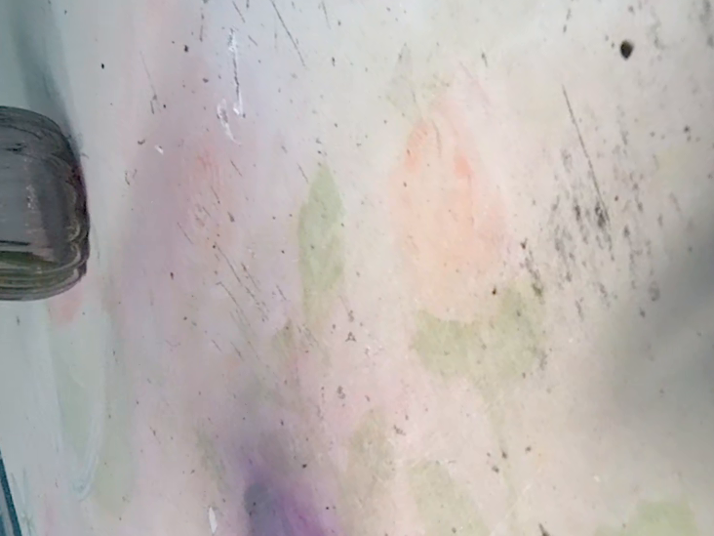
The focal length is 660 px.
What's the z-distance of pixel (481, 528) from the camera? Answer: ~6.6 inches.
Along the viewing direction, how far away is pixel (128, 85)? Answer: ~14.2 inches.
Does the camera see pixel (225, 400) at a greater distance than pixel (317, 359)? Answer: Yes.
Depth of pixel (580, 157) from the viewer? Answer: ~5.1 inches.
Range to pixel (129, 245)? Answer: ~15.4 inches.
